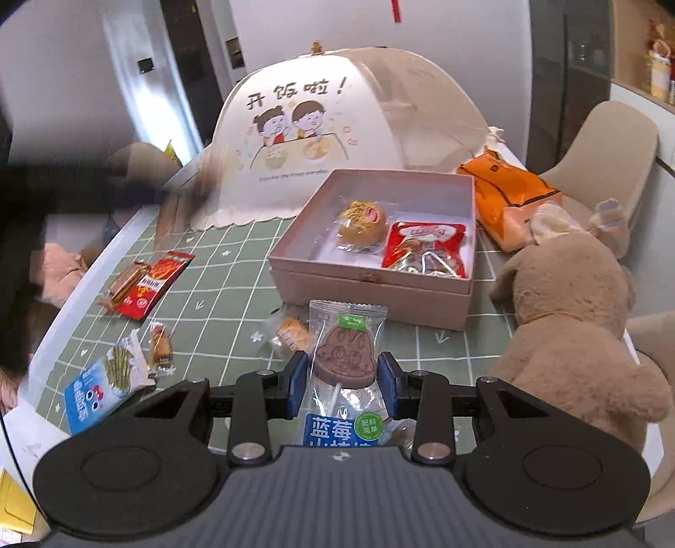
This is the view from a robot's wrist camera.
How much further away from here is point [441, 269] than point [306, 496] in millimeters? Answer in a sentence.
Taking point [306, 496] as the reference, point [441, 269] is farther away by 274 mm.
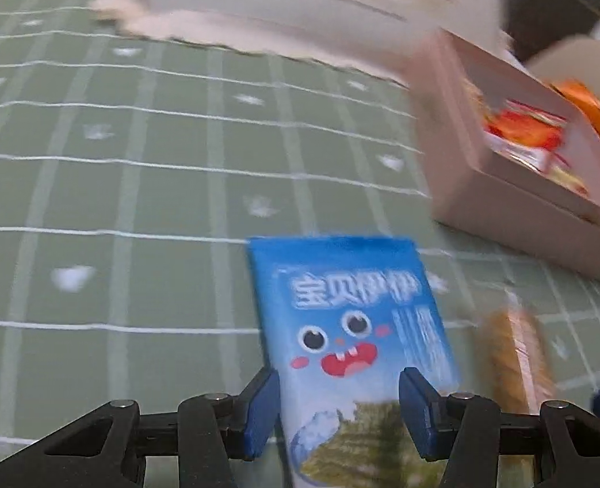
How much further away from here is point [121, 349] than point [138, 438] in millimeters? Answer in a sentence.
Taking point [138, 438] as the reference, point [121, 349] is farther away by 78 mm.
